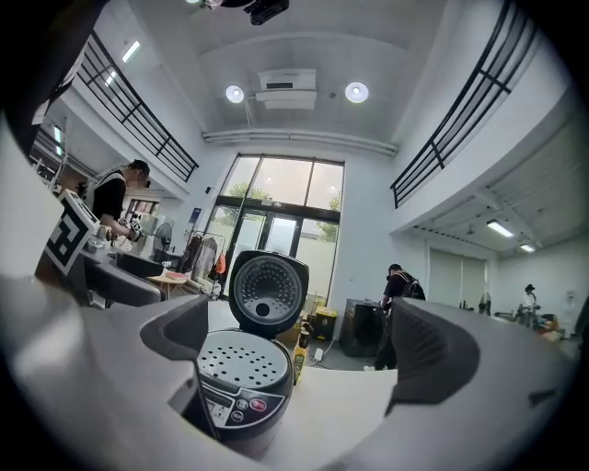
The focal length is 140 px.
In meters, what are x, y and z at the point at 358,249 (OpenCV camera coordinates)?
(1.360, 0.375, 2.832)

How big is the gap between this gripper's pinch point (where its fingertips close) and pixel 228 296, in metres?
0.422

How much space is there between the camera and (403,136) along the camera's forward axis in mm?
2604

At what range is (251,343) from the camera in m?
0.345

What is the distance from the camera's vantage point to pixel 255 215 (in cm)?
354.7

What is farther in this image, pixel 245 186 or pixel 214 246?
pixel 245 186

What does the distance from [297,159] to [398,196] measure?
2.960m

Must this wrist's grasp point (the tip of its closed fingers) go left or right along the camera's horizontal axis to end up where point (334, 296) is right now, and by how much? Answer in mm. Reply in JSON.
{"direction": "right", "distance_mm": 806}

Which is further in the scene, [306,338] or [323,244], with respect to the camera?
[323,244]

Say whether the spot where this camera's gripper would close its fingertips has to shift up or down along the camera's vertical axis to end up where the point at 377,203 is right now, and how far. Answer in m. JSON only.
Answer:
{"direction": "up", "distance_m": 0.748}

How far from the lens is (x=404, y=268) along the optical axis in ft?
8.446

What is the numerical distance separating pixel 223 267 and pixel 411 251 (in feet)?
14.105

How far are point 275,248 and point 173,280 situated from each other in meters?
2.265

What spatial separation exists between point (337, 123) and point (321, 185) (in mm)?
1960

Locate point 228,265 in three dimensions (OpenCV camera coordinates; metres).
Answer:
(-1.644, 0.817, 3.199)

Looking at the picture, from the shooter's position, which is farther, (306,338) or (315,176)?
(315,176)

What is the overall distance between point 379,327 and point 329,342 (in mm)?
884

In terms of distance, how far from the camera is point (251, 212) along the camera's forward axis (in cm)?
358.6

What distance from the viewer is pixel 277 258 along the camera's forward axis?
0.453 m

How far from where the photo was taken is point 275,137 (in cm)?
357.2

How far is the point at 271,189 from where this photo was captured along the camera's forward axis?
3.729 meters

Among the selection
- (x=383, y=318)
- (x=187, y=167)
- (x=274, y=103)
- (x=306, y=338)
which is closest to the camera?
(x=306, y=338)

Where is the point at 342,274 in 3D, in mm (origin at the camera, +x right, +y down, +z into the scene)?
(986, 877, 2736)

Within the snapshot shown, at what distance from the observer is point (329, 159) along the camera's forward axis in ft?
12.371

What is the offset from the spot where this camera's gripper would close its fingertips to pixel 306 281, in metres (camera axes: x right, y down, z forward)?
(0.041, 0.103, 0.324)

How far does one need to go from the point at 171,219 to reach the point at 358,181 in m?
5.457

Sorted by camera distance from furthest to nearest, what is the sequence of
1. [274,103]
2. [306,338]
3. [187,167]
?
[187,167] > [274,103] > [306,338]
